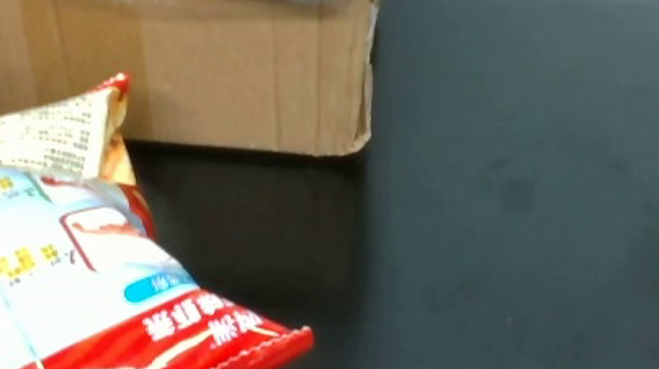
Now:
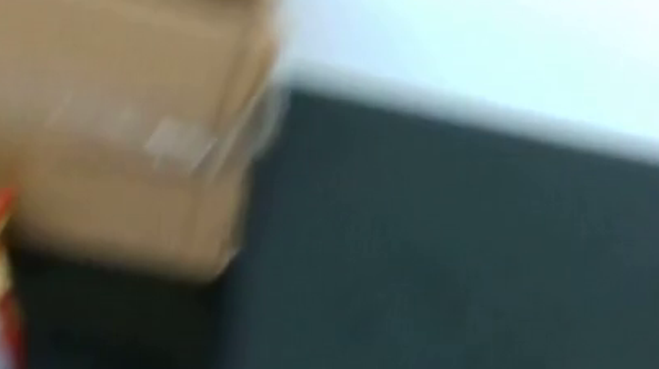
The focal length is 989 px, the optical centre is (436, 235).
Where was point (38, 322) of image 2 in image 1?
[174, 202]
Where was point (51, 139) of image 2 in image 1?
out of view
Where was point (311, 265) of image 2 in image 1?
[463, 131]
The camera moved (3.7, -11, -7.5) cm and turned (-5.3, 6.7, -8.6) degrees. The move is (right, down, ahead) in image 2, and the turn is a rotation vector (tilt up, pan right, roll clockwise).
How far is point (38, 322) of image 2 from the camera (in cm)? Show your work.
Match in image 1: (174, 202)
Lens distortion: small
Corrected for the turn = (174, 202) rotated by (5.3, -6.7, 8.6) degrees = (58, 57)
Disparity in y = 57 - 322 = -265 px
Pixels from centre = 57 - 235 = -178 px
Depth = (focal length * move down - pixels from centre * move ahead) / disparity = (989 * (-11) - (-178) * (-7.5)) / (-265) = (-10879 - 1335) / (-265) = -12214 / (-265) = 46.1 cm
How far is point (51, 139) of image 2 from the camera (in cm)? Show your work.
Match in image 1: out of view, so can't triangulate
Estimated depth: about 41.5 cm
